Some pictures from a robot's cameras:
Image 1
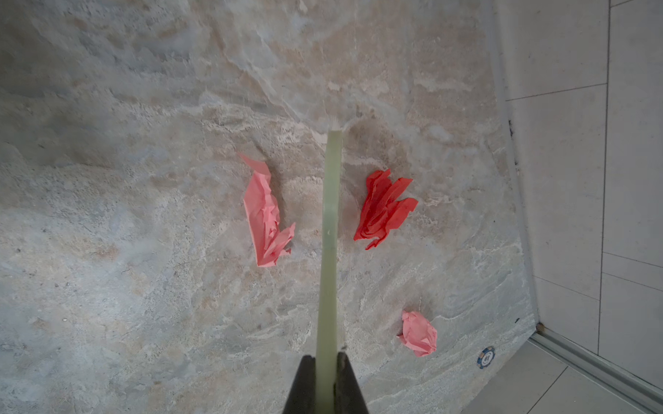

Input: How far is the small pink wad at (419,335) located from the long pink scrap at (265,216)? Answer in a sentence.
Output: The small pink wad at (419,335) and the long pink scrap at (265,216) sit about 22.3 cm from each other.
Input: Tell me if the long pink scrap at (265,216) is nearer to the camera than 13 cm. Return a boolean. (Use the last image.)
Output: False
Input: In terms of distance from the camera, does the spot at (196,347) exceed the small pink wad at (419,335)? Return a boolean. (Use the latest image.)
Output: False
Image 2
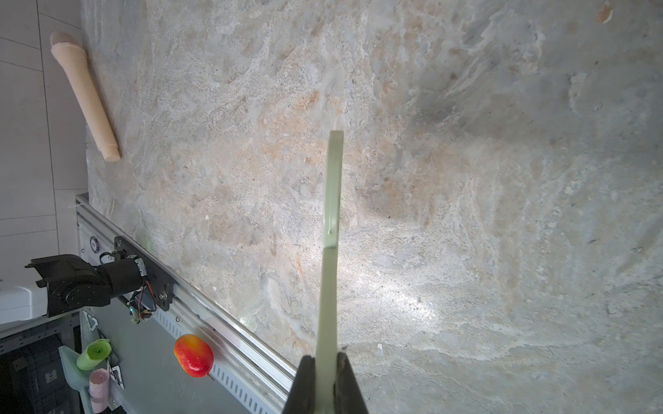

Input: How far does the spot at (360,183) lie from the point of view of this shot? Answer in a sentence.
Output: Along the camera's viewing axis, the spot at (360,183) is 26.6 cm out.
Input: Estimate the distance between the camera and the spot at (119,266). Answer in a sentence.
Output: Judging by eye, the spot at (119,266) is 43.7 cm from the camera.
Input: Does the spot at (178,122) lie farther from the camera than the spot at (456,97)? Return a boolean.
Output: True
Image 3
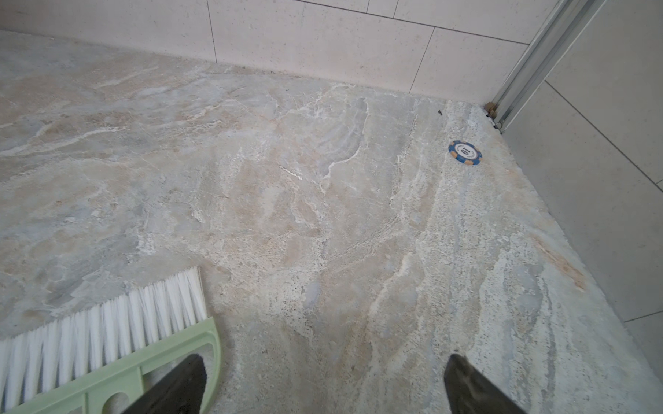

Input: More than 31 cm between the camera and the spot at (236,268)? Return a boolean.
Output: False
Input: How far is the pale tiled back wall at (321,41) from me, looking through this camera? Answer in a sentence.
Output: In this image, the depth of the pale tiled back wall at (321,41) is roughly 38.6 cm.
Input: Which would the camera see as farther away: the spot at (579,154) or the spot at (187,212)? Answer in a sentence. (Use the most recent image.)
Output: Comparing the spot at (579,154) with the spot at (187,212), the object at greater depth is the spot at (579,154).
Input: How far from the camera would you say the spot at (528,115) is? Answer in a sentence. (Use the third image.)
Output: The z-distance from the camera to the spot at (528,115) is 41.5 cm.
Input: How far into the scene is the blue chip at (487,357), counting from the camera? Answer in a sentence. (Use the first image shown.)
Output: Judging by eye, the blue chip at (487,357) is 42.5 cm from the camera.
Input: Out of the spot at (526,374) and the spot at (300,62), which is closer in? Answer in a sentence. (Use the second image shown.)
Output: From the camera's viewpoint, the closer of the spot at (526,374) and the spot at (300,62) is the spot at (526,374).
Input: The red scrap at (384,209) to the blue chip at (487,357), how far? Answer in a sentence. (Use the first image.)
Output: The actual distance between the red scrap at (384,209) and the blue chip at (487,357) is close to 37.8 cm.
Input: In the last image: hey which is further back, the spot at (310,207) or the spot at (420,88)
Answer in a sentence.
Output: Seen from the camera, of the spot at (310,207) and the spot at (420,88) the further one is the spot at (420,88).
